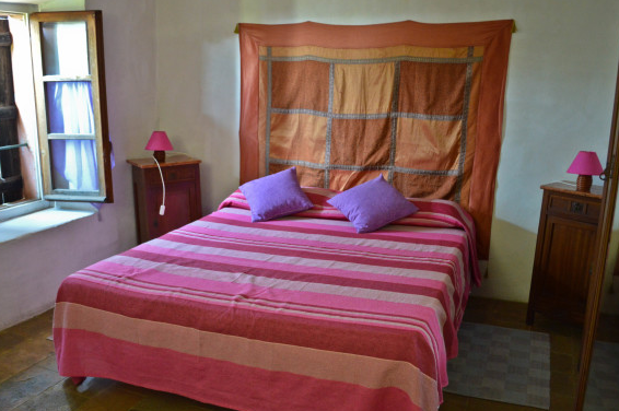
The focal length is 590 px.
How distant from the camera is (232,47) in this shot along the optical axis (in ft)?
15.4

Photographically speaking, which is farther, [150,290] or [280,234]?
[280,234]

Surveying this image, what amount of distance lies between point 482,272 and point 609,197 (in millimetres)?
2042

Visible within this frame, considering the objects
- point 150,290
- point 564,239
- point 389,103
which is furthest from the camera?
point 389,103

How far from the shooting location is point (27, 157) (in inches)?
165

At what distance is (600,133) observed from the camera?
12.8 feet

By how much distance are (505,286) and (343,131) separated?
1.64 meters

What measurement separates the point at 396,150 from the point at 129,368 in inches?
97.2

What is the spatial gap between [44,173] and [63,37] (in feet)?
3.18

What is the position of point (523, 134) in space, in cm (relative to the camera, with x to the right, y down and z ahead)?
(146, -48, 407)

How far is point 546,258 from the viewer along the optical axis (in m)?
3.74

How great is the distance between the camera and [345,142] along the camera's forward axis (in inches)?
175

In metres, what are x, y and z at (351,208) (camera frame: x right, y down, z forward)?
(0.28, 0.02, 3.99)

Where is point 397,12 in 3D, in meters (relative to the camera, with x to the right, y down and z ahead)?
(0.63, -1.38, 4.23)

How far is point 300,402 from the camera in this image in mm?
2547

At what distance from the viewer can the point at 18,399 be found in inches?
113

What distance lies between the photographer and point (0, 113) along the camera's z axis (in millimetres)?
3978

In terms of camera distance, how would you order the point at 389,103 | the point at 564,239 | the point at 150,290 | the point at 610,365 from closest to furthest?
the point at 610,365 → the point at 150,290 → the point at 564,239 → the point at 389,103

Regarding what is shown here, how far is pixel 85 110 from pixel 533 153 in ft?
10.3

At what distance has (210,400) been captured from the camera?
271 centimetres

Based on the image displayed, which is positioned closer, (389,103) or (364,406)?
(364,406)

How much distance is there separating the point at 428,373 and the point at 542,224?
1.76m

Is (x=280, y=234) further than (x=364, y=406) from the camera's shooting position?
Yes
